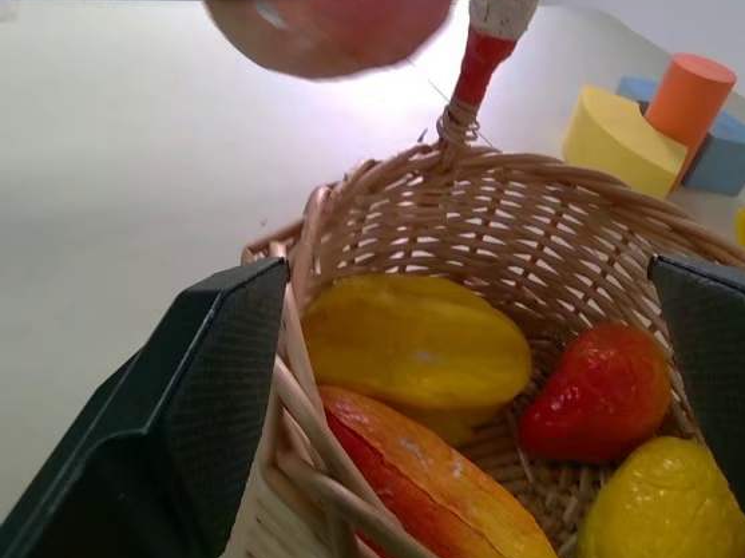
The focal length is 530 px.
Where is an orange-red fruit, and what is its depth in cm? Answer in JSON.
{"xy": [602, 404], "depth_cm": 19.8}
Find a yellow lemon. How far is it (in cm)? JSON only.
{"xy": [666, 511], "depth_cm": 16.8}
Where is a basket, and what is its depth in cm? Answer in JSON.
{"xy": [551, 238], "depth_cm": 24.8}
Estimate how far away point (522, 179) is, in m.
0.229
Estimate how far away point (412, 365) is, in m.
0.193
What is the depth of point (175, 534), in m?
0.062
